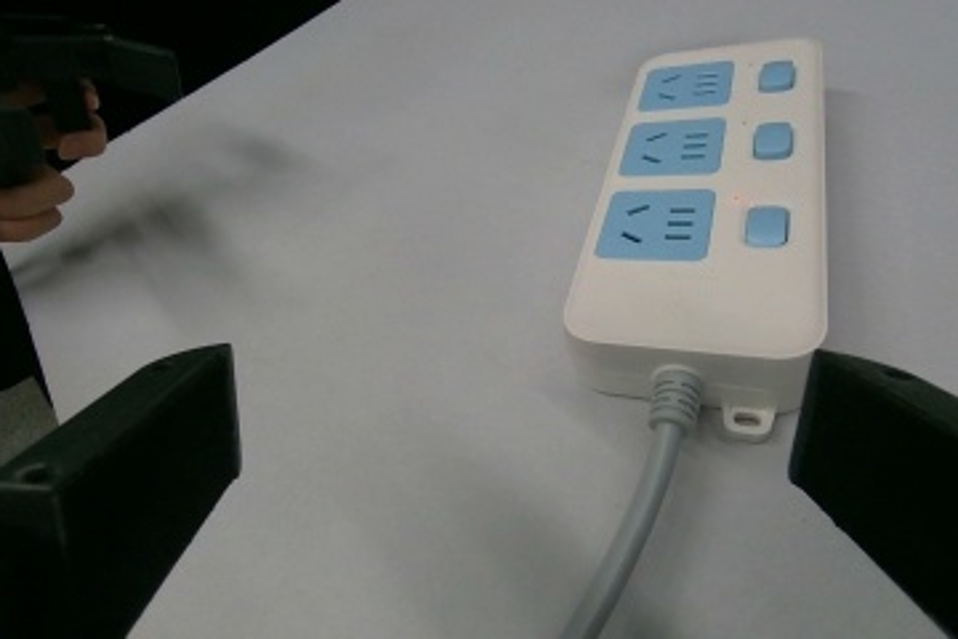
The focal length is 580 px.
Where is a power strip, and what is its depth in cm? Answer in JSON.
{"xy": [701, 280], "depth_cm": 16.8}
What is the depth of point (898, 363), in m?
0.163
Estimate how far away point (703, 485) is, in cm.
15.8
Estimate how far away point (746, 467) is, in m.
0.158
